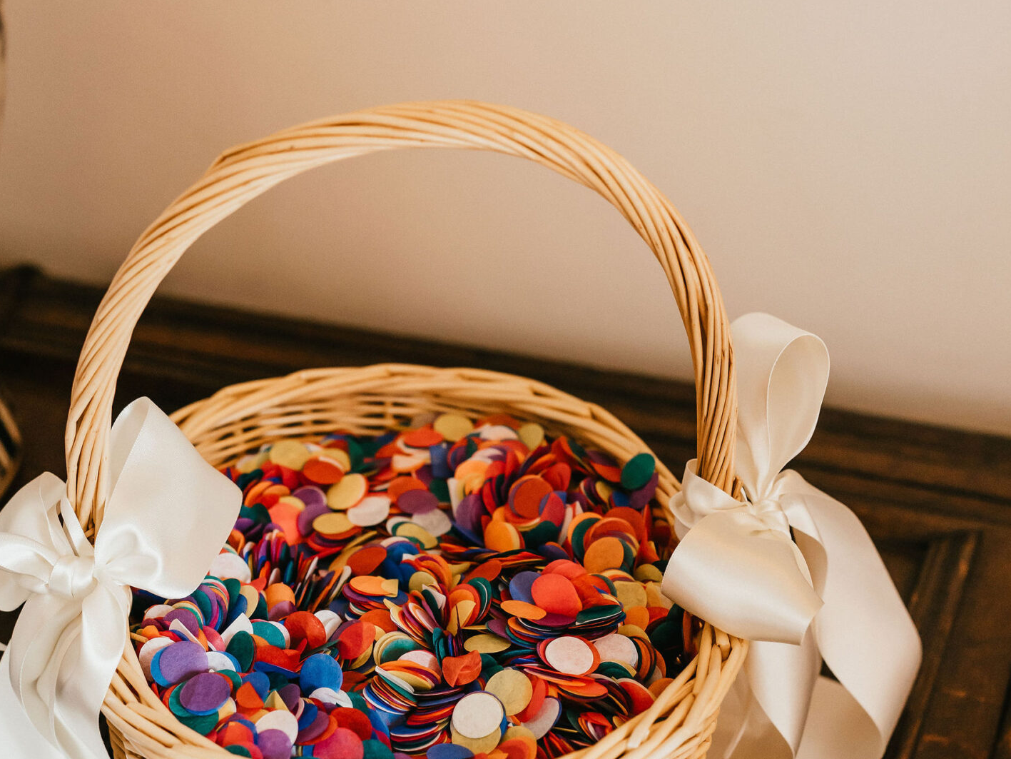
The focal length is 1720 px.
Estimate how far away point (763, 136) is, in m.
0.89
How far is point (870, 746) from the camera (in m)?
0.77
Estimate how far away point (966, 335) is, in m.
0.91
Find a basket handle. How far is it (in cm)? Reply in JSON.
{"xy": [379, 136], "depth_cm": 64.4}
